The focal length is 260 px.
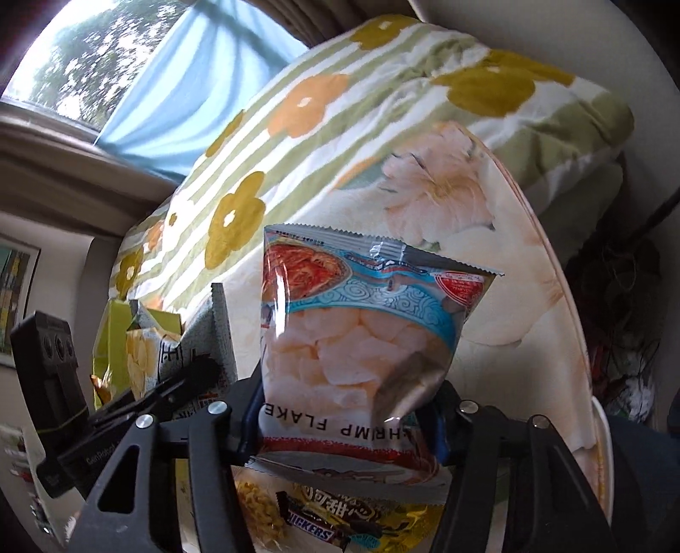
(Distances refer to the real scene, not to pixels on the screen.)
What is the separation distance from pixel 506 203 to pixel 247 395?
0.599 ft

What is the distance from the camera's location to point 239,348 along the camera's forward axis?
27.6 cm

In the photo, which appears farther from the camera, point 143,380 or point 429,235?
point 429,235

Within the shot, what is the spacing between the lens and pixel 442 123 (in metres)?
0.327

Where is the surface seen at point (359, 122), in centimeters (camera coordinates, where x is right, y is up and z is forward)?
(4.2, 38.4, 50.6)

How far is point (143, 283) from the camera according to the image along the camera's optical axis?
970mm

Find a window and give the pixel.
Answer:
(64, 60)

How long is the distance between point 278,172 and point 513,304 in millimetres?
633

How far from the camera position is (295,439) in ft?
0.232

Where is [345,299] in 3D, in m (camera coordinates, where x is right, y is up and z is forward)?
(0.001, -0.003, 0.086)

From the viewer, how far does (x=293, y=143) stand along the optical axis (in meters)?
0.610

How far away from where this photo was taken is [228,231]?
2.207 ft

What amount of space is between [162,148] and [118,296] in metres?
0.859

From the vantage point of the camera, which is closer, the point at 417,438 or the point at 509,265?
the point at 417,438

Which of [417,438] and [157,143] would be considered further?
[157,143]

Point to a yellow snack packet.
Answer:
(378, 517)

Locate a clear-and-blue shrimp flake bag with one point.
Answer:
[361, 340]

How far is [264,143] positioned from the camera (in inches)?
27.05

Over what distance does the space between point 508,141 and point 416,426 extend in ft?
1.249

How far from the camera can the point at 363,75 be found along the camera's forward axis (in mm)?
527

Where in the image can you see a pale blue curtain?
(187, 85)
